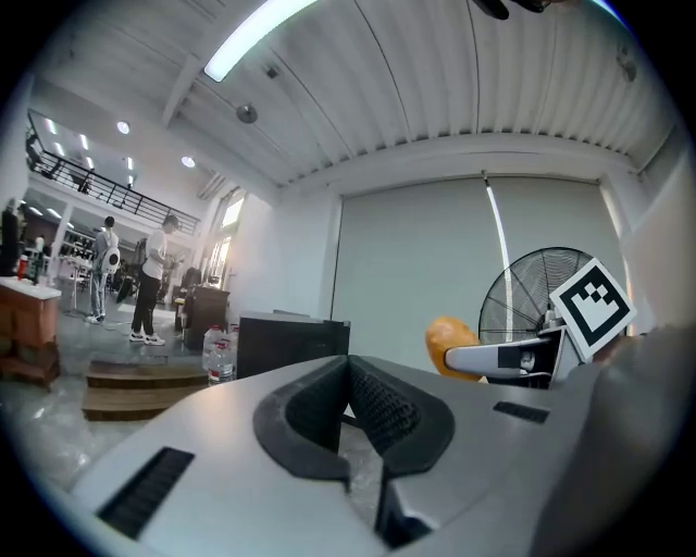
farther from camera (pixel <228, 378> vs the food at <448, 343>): pixel <228, 378>
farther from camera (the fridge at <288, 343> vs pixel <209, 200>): pixel <209, 200>
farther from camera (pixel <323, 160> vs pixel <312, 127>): pixel <323, 160>
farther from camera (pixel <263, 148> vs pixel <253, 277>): pixel <253, 277>
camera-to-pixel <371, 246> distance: 6.4 ft
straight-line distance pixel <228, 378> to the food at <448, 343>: 6.8 ft
